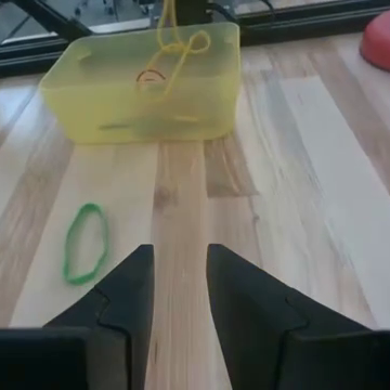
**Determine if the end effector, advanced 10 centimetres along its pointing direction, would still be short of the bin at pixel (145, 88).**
yes

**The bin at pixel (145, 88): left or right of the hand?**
left

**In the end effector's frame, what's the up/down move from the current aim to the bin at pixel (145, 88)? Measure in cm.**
3.6 up

